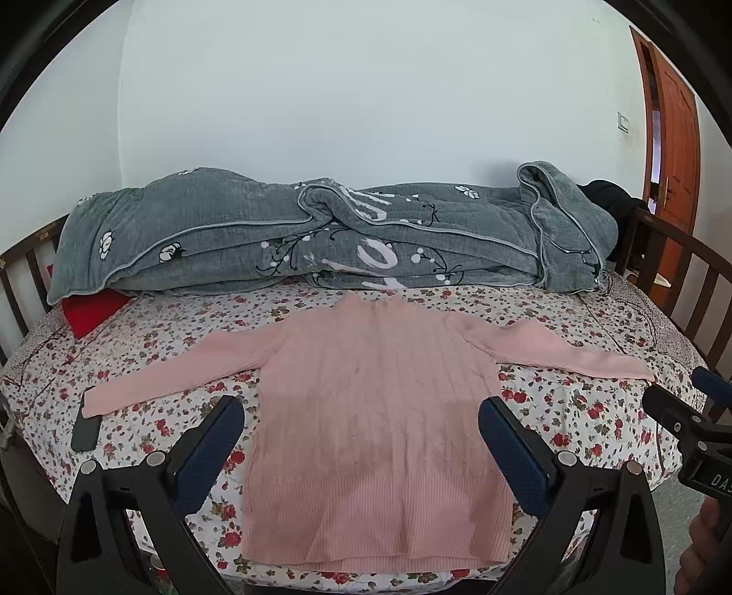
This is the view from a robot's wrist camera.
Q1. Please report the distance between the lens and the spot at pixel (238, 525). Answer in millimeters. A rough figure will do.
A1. 237 millimetres.

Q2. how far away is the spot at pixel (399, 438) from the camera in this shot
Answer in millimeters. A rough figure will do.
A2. 313 millimetres.

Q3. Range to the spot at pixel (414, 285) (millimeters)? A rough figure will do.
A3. 665 millimetres.

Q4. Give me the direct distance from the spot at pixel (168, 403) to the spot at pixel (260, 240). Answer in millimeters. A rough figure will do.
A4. 415 millimetres.

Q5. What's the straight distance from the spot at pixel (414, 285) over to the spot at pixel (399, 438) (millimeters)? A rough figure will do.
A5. 424 millimetres.

